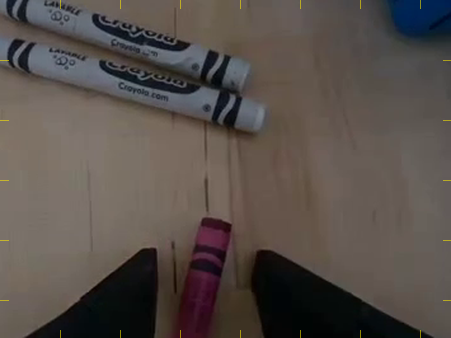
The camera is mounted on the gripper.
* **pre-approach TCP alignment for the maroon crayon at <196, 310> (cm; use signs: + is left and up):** (0.5, -0.1)
